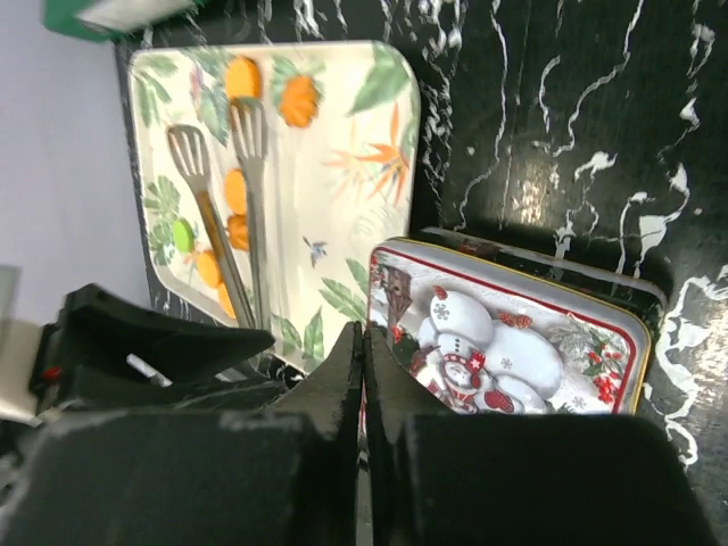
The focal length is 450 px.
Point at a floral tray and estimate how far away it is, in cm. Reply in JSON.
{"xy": [364, 137], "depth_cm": 35.4}
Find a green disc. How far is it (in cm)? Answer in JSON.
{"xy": [182, 236], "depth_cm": 57.5}
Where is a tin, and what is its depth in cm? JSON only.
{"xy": [512, 341], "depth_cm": 24.7}
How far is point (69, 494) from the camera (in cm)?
3.0
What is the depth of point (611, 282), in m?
0.250
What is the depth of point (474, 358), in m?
0.266
